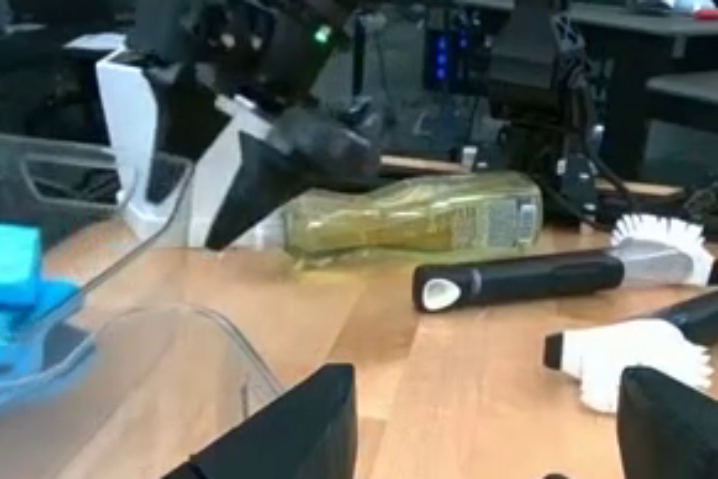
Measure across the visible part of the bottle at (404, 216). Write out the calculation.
Real size ≈ 6.2 cm
Edge pixels: (403, 182), (406, 256)
Size in pixels = √((406 − 403)² + (256 − 182)²) = 74 px
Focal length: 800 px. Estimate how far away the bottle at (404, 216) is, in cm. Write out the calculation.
Distance = focal length × real size ÷ size in pixels = 800 × 6.2 ÷ 74 = 67.0 cm
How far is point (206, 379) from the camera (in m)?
0.453
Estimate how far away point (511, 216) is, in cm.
66.7
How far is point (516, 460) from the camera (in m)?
0.403
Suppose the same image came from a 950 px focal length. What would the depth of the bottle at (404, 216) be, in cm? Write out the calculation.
Distance = focal length × real size ÷ size in pixels = 950 × 6.2 ÷ 74 = 79.6 cm
